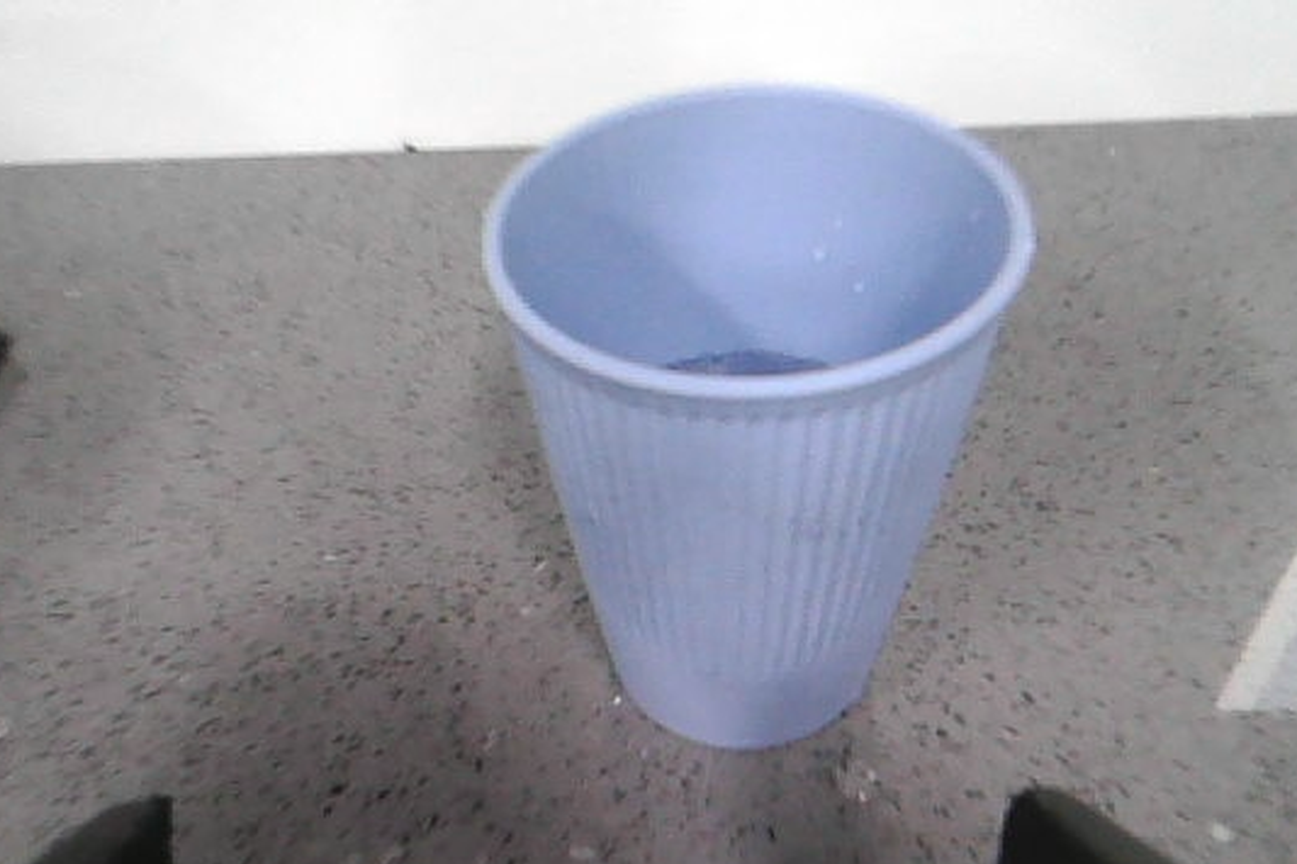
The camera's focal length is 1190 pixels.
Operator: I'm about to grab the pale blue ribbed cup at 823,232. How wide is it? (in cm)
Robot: Around 7.2 centimetres.
